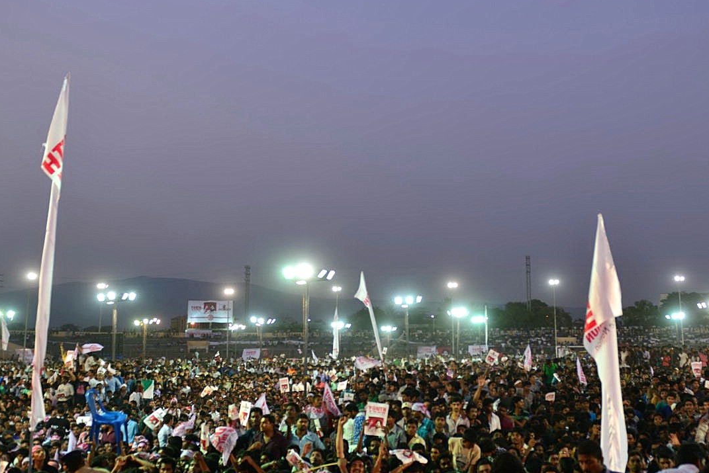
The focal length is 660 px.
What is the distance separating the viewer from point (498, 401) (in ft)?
51.0

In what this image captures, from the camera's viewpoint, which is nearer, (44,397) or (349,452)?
(349,452)

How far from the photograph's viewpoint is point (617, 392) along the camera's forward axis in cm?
656

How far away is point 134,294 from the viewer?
5004 cm

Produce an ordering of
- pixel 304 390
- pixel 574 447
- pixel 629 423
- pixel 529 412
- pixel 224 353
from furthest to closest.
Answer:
1. pixel 224 353
2. pixel 304 390
3. pixel 529 412
4. pixel 629 423
5. pixel 574 447

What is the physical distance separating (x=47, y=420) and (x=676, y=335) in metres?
71.7

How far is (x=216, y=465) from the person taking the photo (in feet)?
38.0

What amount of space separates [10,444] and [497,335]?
6645 cm

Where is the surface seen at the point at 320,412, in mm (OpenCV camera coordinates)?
(-754, 4133, 15785)

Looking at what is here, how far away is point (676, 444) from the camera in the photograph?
31.2 ft

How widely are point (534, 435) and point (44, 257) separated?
8.19 metres

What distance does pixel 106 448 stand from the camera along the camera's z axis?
13.6m

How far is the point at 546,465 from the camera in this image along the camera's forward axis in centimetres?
719

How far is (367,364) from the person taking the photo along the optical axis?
27.9 metres

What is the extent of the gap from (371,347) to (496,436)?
5135 centimetres

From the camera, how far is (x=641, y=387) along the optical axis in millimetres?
20002

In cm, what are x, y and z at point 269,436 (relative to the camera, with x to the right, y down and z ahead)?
(-145, 349, 1182)

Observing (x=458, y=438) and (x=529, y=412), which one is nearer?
(x=458, y=438)

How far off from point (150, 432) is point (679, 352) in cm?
3256

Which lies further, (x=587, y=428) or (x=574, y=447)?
(x=587, y=428)

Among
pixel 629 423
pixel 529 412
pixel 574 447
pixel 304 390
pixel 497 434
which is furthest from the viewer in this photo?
pixel 304 390

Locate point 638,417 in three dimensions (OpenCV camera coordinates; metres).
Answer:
(6.13, 3.93, 13.85)

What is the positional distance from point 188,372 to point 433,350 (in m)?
19.8
